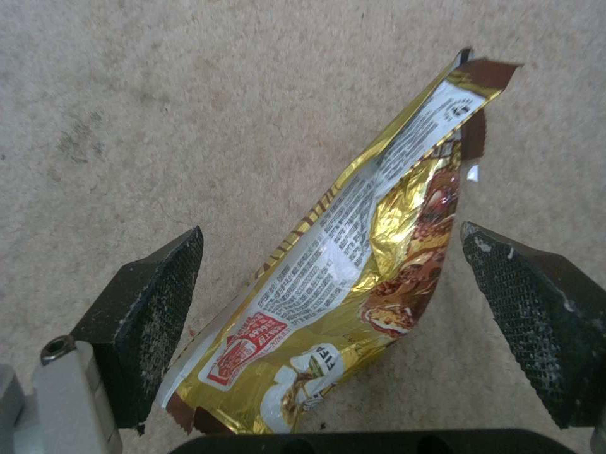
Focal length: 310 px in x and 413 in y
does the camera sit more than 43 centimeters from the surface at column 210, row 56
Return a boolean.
false
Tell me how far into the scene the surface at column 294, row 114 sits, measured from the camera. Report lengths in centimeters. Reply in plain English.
The camera is separated from the surface at column 294, row 114 by 19.4 centimeters.
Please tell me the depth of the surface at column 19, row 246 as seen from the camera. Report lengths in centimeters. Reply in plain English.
The distance between the lens and the surface at column 19, row 246 is 16.0 centimeters.
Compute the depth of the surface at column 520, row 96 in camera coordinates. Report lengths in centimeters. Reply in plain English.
The camera is separated from the surface at column 520, row 96 by 20.4 centimeters.
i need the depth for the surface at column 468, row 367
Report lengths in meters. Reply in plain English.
From where the picture was taken, the surface at column 468, row 367 is about 0.164 meters away.
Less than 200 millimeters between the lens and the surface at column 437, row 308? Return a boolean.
true
